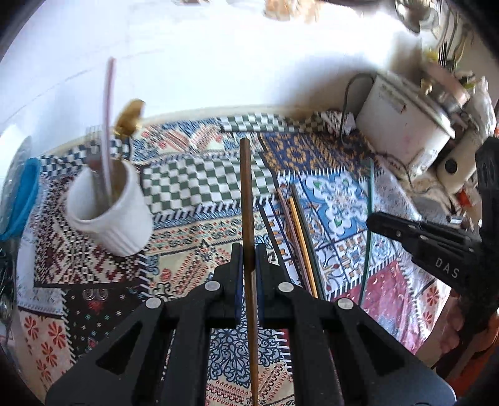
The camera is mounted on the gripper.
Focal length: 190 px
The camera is 22.6 cm above the tabletop.
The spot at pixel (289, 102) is 4.9 cm above the tabletop.
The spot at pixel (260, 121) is 1.5 cm above the tabletop.
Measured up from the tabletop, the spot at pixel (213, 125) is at 2.4 cm.
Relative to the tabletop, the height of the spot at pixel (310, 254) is 0.0 cm.
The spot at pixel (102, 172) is 8.3 cm above the tabletop.
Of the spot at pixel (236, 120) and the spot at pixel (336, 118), the spot at pixel (336, 118) is higher.
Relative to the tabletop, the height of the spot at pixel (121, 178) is 7.9 cm.
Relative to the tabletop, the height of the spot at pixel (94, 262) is 0.0 cm.
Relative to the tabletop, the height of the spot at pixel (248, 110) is 3.2 cm.
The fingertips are 10.0 cm off the tabletop.
